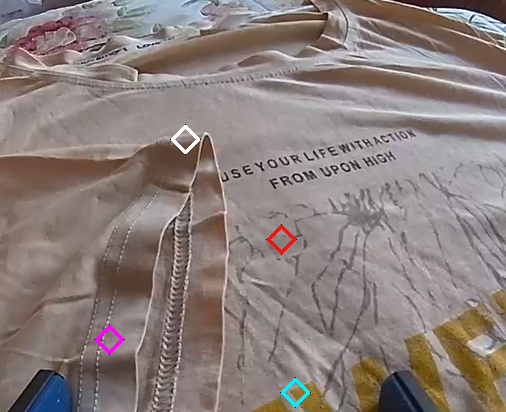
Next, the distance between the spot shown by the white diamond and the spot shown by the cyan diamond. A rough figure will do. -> 101 mm
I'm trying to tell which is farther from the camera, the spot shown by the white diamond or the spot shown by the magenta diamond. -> the spot shown by the white diamond
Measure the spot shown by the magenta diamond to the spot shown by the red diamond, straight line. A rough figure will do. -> 64 mm
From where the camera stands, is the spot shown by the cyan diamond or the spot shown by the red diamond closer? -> the spot shown by the cyan diamond
